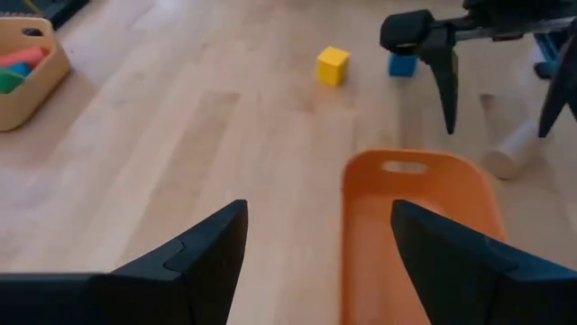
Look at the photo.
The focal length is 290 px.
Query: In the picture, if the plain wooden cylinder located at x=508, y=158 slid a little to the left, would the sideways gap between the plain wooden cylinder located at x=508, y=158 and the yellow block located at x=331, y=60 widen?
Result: no
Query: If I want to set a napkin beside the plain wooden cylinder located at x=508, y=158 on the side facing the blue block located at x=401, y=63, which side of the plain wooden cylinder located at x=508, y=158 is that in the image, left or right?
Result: left
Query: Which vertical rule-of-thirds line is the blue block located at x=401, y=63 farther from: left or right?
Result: left
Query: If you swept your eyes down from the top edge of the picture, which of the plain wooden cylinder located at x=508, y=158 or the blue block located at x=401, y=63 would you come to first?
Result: the blue block
